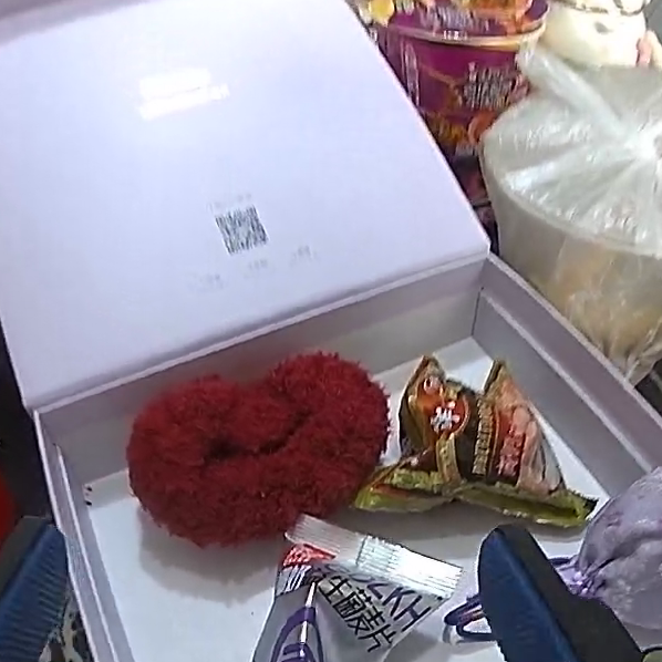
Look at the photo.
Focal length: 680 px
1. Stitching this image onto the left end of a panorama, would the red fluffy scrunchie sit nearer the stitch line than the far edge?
No.
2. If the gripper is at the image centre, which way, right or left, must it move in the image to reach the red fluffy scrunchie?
Left.
